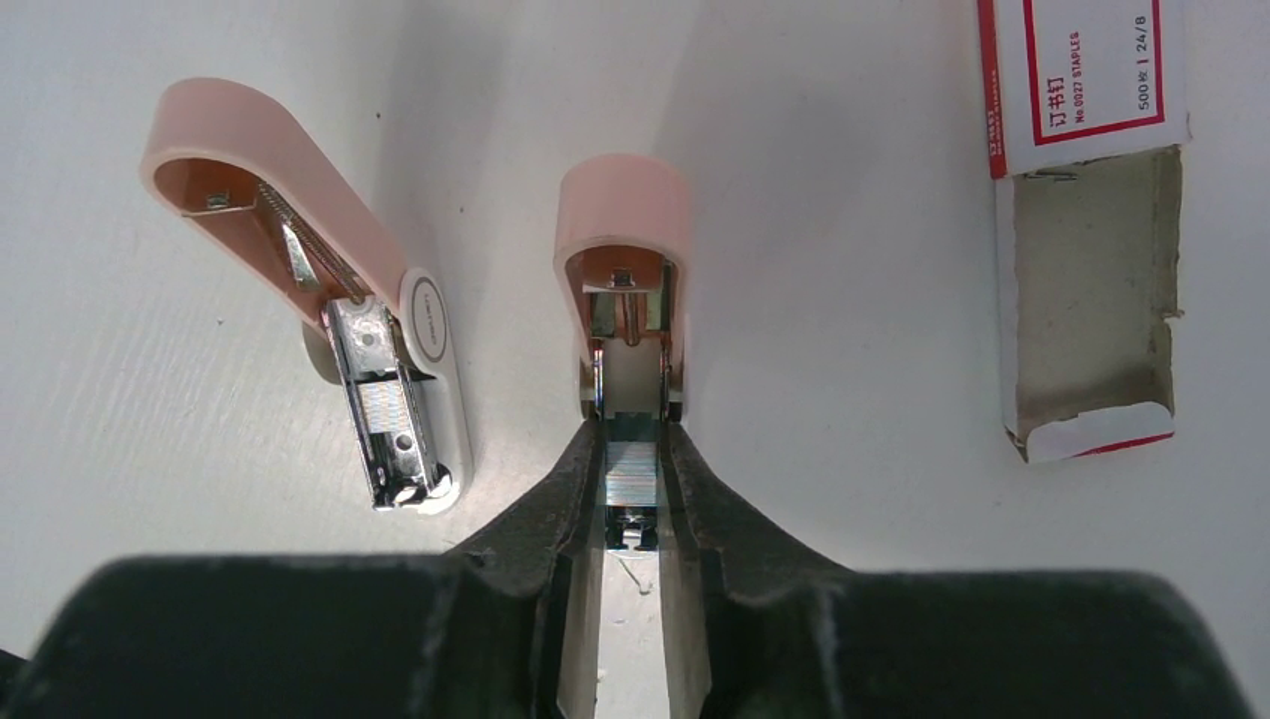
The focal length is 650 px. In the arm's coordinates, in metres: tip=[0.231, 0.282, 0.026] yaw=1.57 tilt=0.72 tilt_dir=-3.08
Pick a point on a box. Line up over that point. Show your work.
Box: at (1082, 56)
Where the gripper would land: (633, 431)
Offset right in the image ≈ 0.096 m
Offset up in the image ≈ 0.084 m
Image right, in the arm's axes = (cos(yaw), sin(yaw)) = (cos(1.57), sin(1.57)) = (0.001, 1.000)
Image up, in the arm's axes = (-sin(yaw), cos(yaw)) = (-1.000, 0.001)
Move = offset right · image right + offset up · image up = 0.096 · (0.001, 1.000) + 0.084 · (-1.000, 0.001) = (-0.084, 0.096) m
New position = tip + move = (0.231, 0.282) + (-0.084, 0.096) = (0.147, 0.378) m
Distance to move = √((-0.084)² + 0.096²) = 0.128 m
Lined up already (within 0.02 m)? 0.128 ≥ 0.02, so no
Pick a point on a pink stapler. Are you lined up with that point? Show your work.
Pink stapler: at (240, 173)
Where the gripper would land: (633, 431)
Offset right in the image ≈ -0.063 m
Offset up in the image ≈ 0.055 m
Image right, in the arm's axes = (cos(yaw), sin(yaw)) = (cos(1.57), sin(1.57)) = (0.001, 1.000)
Image up, in the arm's axes = (-sin(yaw), cos(yaw)) = (-1.000, 0.001)
Move = offset right · image right + offset up · image up = -0.063 · (0.001, 1.000) + 0.055 · (-1.000, 0.001) = (-0.055, -0.063) m
New position = tip + move = (0.231, 0.282) + (-0.055, -0.063) = (0.176, 0.219) m
Distance to move = √((-0.055)² + (-0.063)²) = 0.084 m
Lined up (within 0.02 m)? 0.084 ≥ 0.02, so no
